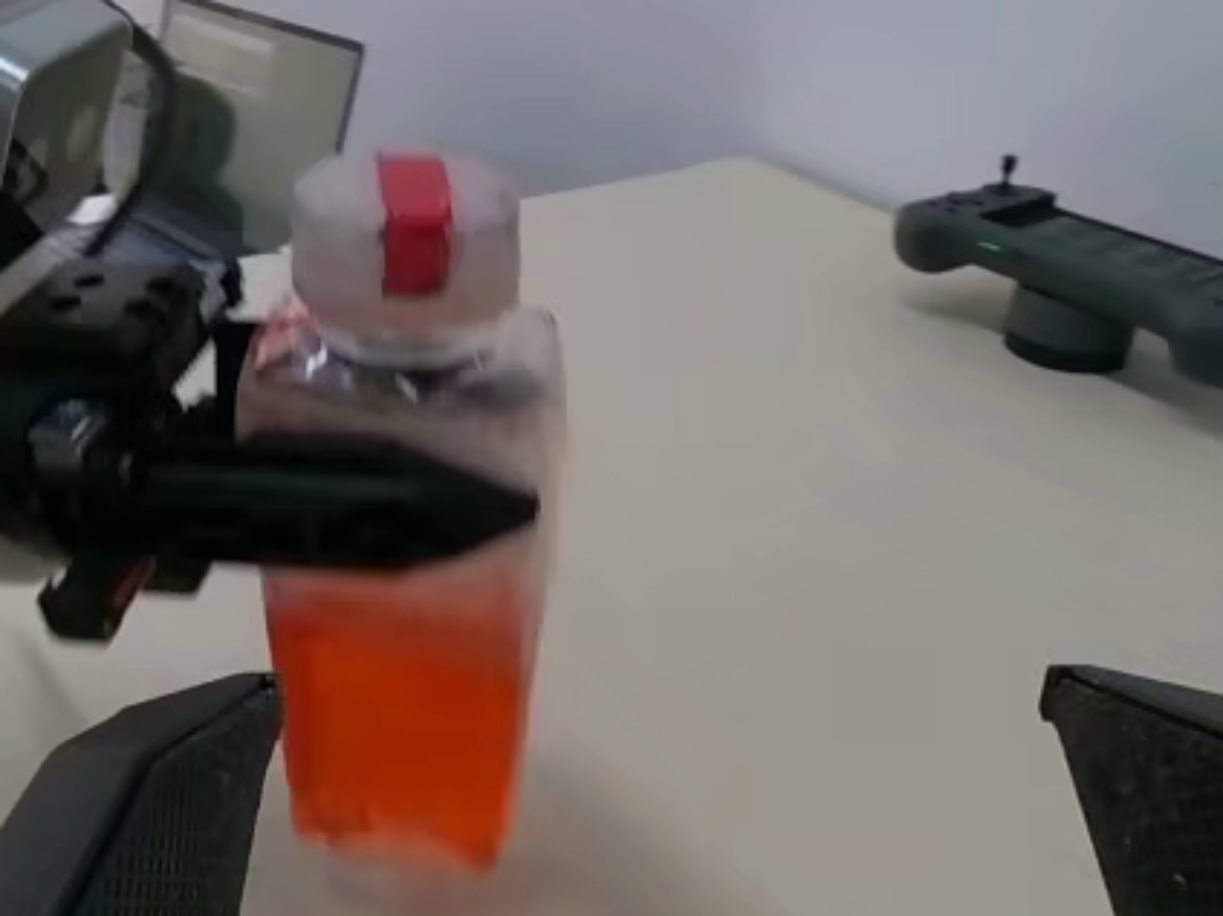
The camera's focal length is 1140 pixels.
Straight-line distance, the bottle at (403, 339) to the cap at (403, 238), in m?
It comes to 0.019 m.
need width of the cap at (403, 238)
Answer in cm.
3.8 cm, roughly.
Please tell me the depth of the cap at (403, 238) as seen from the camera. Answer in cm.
Roughly 18.4 cm from the viewpoint.
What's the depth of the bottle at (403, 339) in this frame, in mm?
Its depth is about 197 mm.
